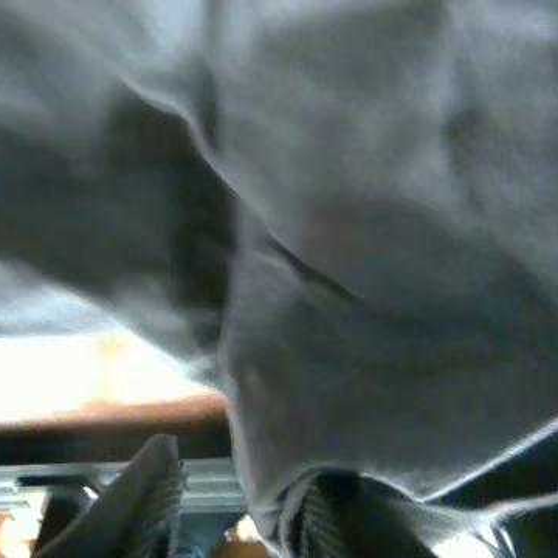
1. Is the pointing axis of your fingers within 0.04 m of the garment at (444, 233)? Reply YES or NO.
NO
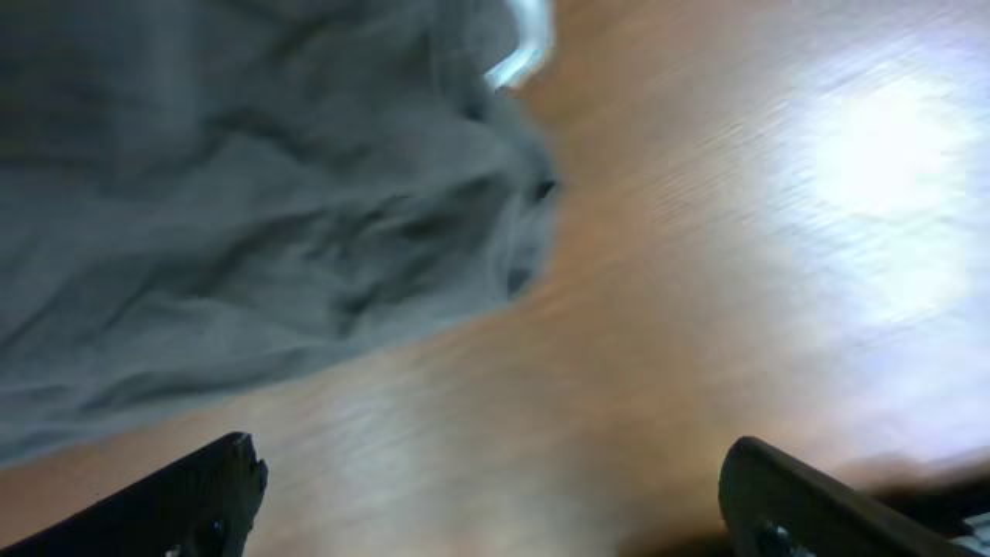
2. Is the pointing axis of your fingers within 0.047 m of the grey fabric at (265, 203)? Reply YES or NO.
NO
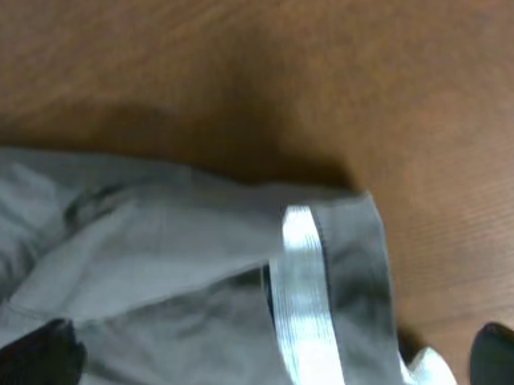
3. Is the pointing axis of your fingers within 0.04 m of the white strip at (306, 307)? Reply YES or NO.
NO
